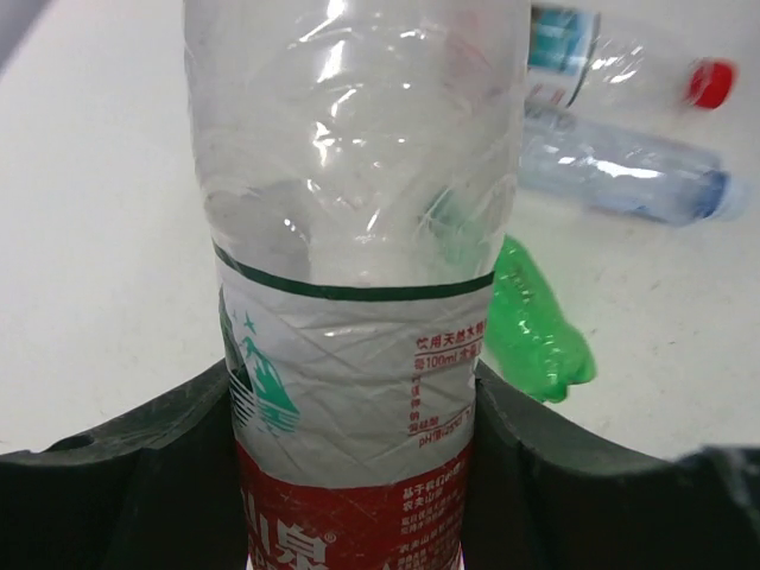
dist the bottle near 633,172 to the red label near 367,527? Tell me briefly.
Roughly 0.341 m in a straight line.
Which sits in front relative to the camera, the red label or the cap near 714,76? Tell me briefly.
The red label is nearer the lens.
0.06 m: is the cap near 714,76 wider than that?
Nope.
